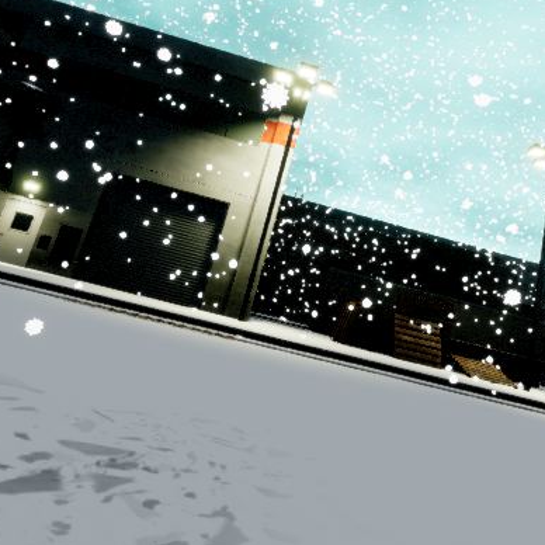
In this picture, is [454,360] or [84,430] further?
[454,360]

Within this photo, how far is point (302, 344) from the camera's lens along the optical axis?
481 inches

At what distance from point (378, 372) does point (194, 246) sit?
9.96 m

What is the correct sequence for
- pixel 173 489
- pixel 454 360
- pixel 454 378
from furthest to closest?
pixel 454 360
pixel 454 378
pixel 173 489

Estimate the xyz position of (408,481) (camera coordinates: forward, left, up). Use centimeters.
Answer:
(345, -102, -151)

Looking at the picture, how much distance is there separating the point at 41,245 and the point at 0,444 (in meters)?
17.5

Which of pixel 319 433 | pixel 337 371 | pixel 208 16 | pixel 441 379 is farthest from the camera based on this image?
pixel 441 379

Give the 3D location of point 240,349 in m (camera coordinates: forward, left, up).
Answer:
(9.94, 0.62, -1.56)

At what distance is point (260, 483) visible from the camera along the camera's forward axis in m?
2.76

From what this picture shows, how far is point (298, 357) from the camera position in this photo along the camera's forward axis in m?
11.2

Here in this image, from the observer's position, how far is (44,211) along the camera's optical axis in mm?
18527

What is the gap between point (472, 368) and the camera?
17298mm

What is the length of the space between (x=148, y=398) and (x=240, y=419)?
0.79 m

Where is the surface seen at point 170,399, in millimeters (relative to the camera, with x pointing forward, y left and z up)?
(4156, 850, -1061)

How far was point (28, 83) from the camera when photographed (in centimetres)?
1782

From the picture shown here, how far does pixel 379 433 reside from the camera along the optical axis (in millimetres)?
4803

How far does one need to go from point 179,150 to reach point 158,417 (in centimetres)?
1672

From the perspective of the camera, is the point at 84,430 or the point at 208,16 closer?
the point at 84,430

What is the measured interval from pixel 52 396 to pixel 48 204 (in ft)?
55.8

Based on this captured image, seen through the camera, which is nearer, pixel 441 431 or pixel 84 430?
pixel 84 430

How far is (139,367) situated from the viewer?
210 inches

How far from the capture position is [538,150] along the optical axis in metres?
17.5

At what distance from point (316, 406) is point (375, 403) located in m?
1.72
